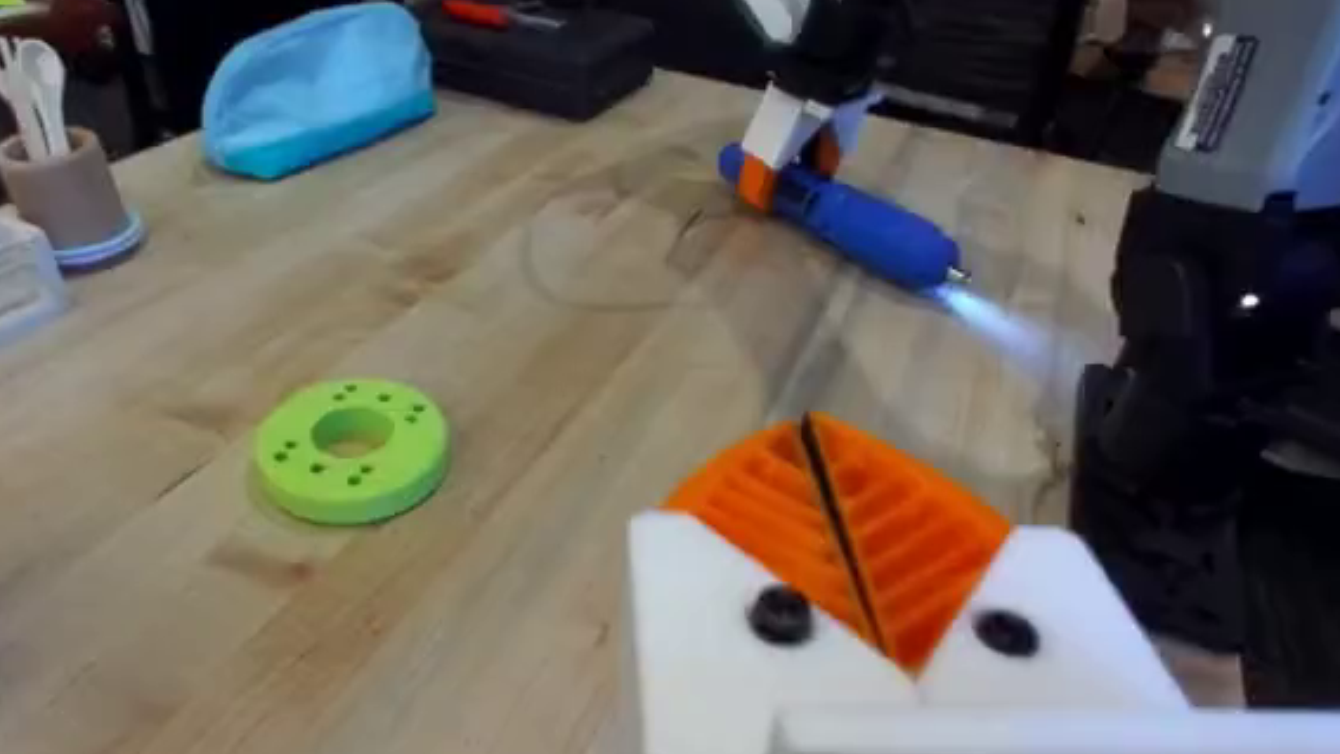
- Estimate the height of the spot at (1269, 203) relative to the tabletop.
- It's 0.158m up.
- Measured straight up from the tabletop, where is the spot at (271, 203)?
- Its height is 0.000m.
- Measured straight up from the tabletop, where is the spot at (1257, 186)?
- Its height is 0.164m.
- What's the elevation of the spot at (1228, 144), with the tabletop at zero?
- Its height is 0.175m.
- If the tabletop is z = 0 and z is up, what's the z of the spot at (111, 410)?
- It's 0.000m up.
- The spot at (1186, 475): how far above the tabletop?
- Its height is 0.039m.
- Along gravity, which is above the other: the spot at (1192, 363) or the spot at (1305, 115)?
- It's the spot at (1305, 115).
